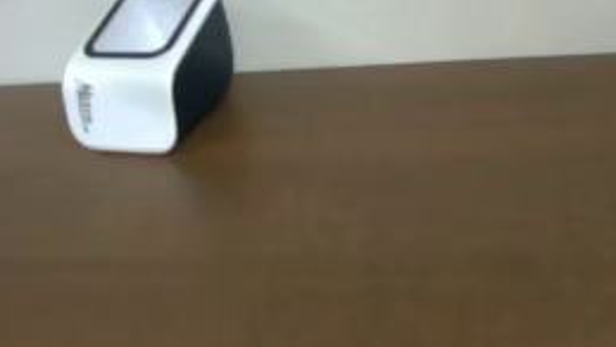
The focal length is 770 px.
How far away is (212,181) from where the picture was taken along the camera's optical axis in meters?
0.509

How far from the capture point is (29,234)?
1.606ft

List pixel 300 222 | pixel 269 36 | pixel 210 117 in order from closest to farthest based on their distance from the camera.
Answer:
1. pixel 300 222
2. pixel 210 117
3. pixel 269 36

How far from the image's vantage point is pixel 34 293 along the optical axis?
0.436 metres

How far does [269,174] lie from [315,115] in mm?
83

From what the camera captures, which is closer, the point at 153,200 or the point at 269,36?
the point at 153,200

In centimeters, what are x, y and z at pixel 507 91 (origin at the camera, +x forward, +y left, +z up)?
(55.5, -14.7, 6.0)

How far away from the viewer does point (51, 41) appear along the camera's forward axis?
69.1 centimetres

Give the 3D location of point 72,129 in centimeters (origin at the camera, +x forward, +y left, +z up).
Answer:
(61.3, 17.8, 3.4)

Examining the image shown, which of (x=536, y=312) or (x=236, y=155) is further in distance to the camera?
(x=236, y=155)

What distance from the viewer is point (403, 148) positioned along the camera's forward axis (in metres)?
0.506

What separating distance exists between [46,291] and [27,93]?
31.0cm

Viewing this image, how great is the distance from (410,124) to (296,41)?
0.153 metres

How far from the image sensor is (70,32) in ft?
2.234

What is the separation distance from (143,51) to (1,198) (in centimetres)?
13.6

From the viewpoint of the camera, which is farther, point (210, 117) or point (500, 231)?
point (210, 117)

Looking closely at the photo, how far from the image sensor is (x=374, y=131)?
1.747 ft

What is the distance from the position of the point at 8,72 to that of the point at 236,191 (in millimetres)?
330

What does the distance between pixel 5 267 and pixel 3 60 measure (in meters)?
0.309

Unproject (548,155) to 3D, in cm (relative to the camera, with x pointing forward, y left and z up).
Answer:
(47.1, -15.1, 1.1)

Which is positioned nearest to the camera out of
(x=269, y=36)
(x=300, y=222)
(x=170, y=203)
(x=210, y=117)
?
(x=300, y=222)

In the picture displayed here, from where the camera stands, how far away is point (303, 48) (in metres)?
0.643

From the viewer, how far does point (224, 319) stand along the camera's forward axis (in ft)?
1.270
